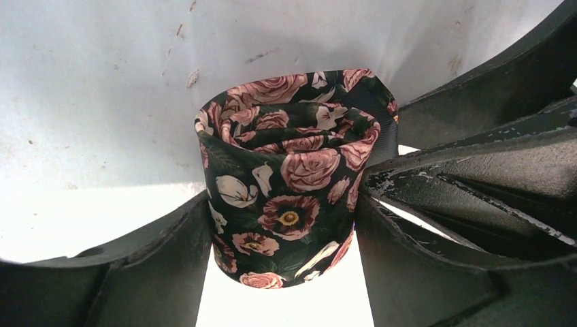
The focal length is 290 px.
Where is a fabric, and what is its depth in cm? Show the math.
Location: (287, 141)
Endpoints: (289, 76), (319, 275)
Size in pixels = sqrt((319 - 289)^2 + (275 - 76)^2) = 201 px
Physical size ≈ 9.3 cm
Distance from the camera = focal length * physical size / size in pixels = 290 * 9.3 / 201 = 13.4 cm
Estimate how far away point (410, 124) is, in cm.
16.5
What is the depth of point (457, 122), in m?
0.155
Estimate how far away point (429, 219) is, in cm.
12.5
